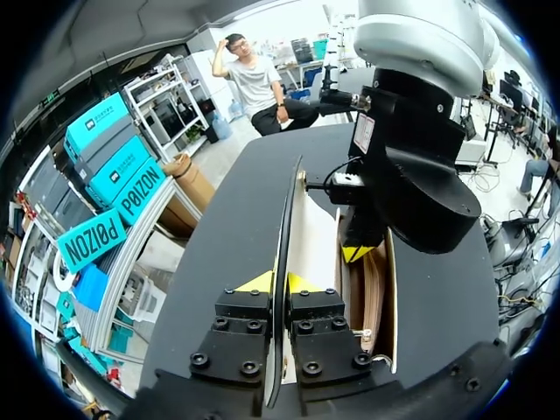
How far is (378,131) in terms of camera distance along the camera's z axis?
9.1 cm

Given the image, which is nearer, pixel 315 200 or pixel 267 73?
pixel 315 200

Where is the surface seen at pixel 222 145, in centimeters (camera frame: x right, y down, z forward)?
(-101.3, -111.5, 306.4)

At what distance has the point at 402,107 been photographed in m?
0.070

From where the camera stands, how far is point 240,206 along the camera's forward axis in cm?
46.9

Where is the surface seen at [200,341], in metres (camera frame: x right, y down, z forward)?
(-0.145, 0.246, 0.253)

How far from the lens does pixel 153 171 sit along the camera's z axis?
2.619 ft

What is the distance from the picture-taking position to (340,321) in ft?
0.223

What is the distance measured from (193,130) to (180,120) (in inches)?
21.19

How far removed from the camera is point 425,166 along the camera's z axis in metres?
0.077

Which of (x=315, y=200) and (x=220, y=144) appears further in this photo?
(x=220, y=144)

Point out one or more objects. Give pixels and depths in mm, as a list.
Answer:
- white sticker (365,133): 110 mm

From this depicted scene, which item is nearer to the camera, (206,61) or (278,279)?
(278,279)

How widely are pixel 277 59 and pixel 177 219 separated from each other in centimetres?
432.1

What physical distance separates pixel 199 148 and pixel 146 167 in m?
3.010

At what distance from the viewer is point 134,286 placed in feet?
2.766

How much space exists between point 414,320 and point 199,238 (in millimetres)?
485

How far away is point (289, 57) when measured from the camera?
3.341 meters
